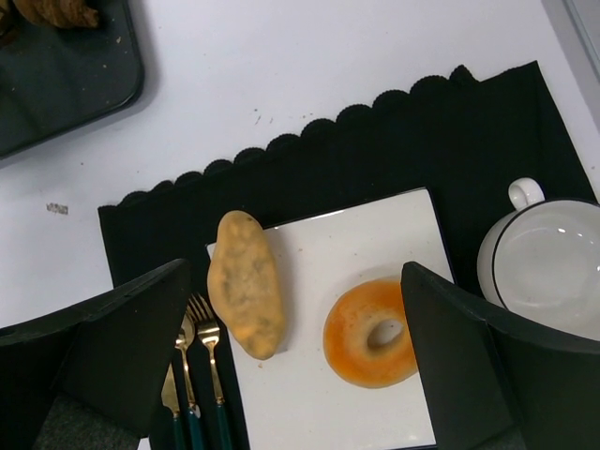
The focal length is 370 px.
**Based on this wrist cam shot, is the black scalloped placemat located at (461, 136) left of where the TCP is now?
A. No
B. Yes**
A

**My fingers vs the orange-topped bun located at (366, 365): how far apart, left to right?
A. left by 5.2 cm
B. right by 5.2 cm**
B

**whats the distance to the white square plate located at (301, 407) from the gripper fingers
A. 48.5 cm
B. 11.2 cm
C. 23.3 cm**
C

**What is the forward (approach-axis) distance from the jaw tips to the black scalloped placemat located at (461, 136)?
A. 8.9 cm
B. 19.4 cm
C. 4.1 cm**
B

